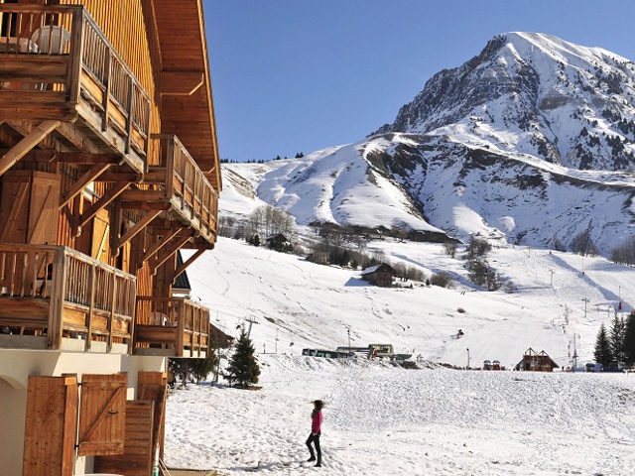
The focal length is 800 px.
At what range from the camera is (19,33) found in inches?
461

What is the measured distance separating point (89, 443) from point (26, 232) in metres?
3.35

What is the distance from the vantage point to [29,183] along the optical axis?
40.7 feet

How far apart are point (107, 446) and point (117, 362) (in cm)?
440

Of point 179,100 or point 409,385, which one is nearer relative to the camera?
point 179,100

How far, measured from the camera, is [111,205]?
53.8 feet

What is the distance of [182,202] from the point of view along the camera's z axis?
55.3ft

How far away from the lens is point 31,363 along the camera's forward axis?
36.6 feet

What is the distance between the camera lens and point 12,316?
967cm

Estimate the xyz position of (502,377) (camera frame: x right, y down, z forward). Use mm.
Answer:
(12195, 9187, 52875)

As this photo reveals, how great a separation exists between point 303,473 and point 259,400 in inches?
698

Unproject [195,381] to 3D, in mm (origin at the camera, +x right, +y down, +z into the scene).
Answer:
(-6599, 7784, 43562)

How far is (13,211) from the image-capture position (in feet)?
40.2

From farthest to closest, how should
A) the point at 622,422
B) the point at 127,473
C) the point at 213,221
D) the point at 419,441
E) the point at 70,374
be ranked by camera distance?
the point at 622,422 > the point at 419,441 > the point at 213,221 > the point at 127,473 > the point at 70,374

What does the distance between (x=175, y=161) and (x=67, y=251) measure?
20.4 ft

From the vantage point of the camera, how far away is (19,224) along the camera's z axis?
40.5 feet

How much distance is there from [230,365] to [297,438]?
2039cm

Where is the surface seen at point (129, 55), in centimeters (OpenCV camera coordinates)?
(-409, -399, 1747)

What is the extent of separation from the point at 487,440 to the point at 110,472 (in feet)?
63.1

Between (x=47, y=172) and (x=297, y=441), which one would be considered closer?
(x=47, y=172)

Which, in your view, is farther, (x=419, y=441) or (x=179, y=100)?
(x=419, y=441)

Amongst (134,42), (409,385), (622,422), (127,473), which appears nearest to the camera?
(127,473)

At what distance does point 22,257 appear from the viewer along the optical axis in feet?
33.3
